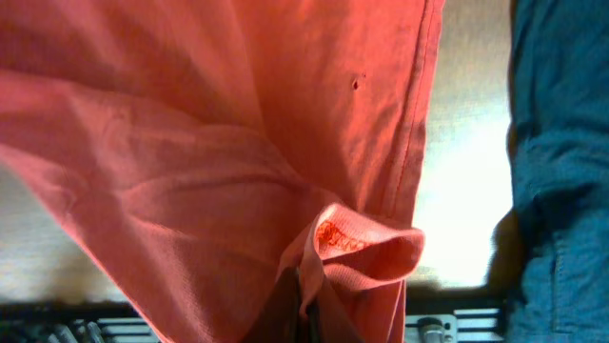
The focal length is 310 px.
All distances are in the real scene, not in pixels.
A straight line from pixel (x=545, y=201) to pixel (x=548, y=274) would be 67 mm long.
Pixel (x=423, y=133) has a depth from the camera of 257 mm.
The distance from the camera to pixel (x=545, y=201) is 269 mm.
